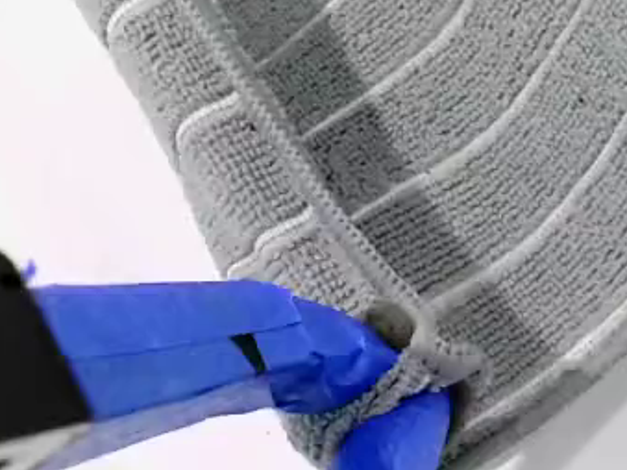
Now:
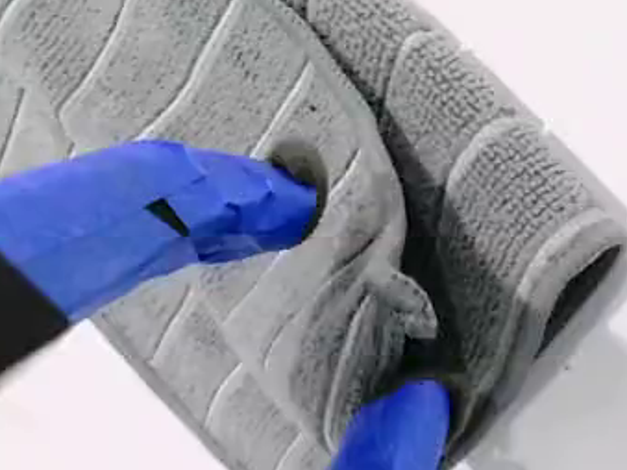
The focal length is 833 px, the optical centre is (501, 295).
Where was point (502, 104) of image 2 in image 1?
out of view
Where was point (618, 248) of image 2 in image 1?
out of view
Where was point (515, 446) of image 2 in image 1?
out of view
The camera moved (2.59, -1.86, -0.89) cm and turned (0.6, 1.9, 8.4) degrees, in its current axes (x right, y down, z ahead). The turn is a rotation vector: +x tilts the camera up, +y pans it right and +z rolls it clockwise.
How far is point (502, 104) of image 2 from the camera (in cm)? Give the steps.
Match in image 1: out of view, so can't triangulate
Depth ≈ 14.9 cm
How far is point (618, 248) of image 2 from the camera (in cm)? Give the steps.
Match in image 1: out of view, so can't triangulate
Depth ≈ 15.8 cm
